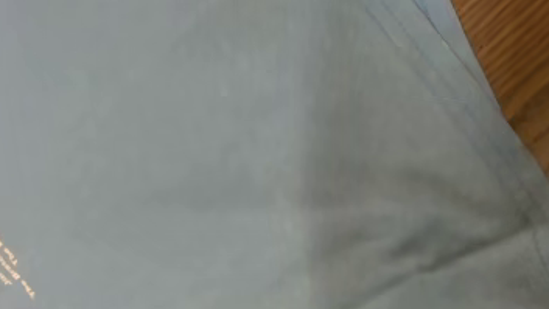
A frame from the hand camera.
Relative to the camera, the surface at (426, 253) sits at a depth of 22 cm.
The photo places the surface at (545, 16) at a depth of 19 cm.
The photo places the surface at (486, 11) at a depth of 19 cm.
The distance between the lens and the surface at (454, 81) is 20 cm.
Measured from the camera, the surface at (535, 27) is 19 cm away.
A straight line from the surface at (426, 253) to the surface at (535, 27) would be 10 cm long.
